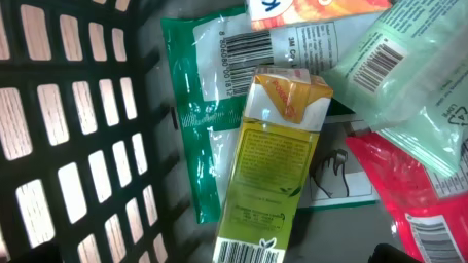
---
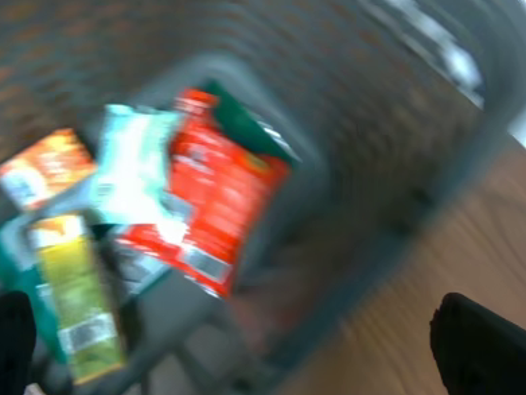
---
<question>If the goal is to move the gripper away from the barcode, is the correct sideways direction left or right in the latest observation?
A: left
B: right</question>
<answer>B</answer>
